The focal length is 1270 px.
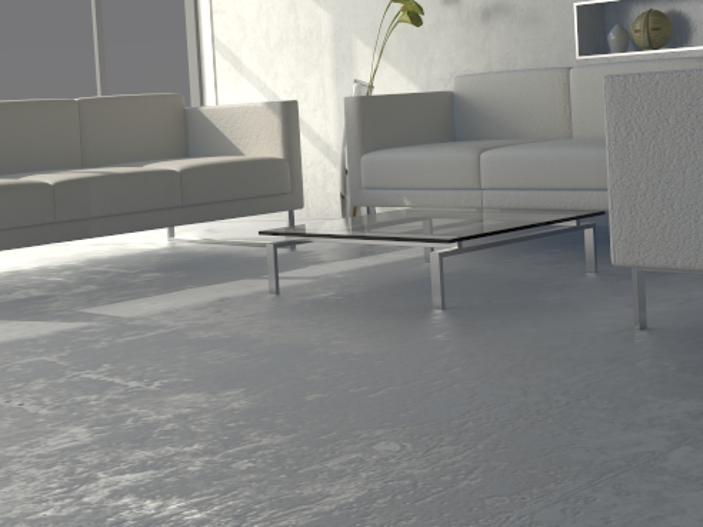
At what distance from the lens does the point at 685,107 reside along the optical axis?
9.27ft

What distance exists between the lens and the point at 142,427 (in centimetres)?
231

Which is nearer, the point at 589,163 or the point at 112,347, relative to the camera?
the point at 112,347

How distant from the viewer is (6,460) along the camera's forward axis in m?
2.12

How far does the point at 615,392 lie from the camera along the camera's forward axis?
246cm

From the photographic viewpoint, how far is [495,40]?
18.2ft

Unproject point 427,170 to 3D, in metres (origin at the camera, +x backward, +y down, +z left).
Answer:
(-4.81, -0.35, -0.28)

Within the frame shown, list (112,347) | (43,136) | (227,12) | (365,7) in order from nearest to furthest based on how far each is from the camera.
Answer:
(112,347)
(43,136)
(365,7)
(227,12)

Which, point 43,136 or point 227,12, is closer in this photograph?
point 43,136

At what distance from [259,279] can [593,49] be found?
1.98 metres

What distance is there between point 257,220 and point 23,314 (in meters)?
2.78

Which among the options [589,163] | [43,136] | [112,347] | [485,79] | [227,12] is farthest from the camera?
[227,12]

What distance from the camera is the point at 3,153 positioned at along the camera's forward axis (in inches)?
186

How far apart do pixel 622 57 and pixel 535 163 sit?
93 centimetres

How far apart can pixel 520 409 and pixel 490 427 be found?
0.14 meters

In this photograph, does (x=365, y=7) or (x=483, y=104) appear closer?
(x=483, y=104)

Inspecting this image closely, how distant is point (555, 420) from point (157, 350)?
3.71 ft

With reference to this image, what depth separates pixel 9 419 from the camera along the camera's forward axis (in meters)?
2.41

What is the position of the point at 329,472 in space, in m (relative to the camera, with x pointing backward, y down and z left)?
(-2.00, 0.32, 0.04)

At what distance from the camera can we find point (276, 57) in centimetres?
644

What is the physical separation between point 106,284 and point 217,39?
277 centimetres

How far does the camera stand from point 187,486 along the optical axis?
6.39ft

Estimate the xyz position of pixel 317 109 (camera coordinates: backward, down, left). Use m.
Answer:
(-6.30, -0.77, 0.17)
